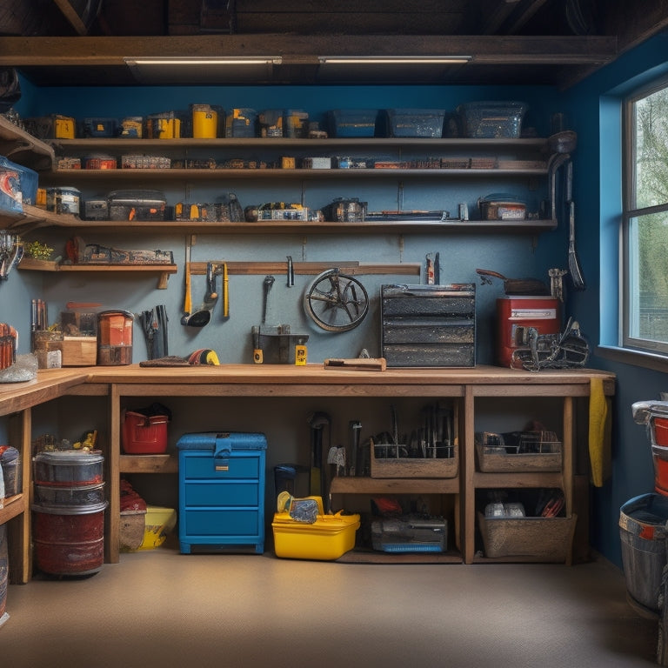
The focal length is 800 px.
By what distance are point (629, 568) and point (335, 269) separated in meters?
2.53

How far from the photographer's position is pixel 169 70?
4.80 meters

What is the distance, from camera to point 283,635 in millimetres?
3387

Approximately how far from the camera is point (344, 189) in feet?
17.0

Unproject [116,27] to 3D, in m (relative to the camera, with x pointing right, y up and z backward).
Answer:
(-1.41, 1.99, -5.16)

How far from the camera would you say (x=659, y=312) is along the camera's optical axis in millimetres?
4094

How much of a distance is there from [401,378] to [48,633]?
2.13 meters

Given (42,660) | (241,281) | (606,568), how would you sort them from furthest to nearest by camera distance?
(241,281) → (606,568) → (42,660)

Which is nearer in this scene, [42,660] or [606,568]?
[42,660]

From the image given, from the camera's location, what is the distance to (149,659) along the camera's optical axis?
3.16m

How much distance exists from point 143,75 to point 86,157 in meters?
0.62

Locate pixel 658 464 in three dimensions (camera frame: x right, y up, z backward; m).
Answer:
(1.30, -0.52, -3.19)

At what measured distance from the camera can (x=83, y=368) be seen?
15.7 ft

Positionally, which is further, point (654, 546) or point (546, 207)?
point (546, 207)

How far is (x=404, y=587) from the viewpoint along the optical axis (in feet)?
13.2

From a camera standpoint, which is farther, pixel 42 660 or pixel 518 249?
pixel 518 249

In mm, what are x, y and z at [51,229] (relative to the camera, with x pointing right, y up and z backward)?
(-1796, 667, -5059)

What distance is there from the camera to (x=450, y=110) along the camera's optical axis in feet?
16.9

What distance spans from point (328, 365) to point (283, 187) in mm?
1247

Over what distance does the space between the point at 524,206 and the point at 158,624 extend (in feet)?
10.5

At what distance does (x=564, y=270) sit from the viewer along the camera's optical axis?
5031mm

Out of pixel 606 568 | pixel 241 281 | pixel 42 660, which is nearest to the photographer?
pixel 42 660

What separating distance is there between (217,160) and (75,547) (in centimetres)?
252
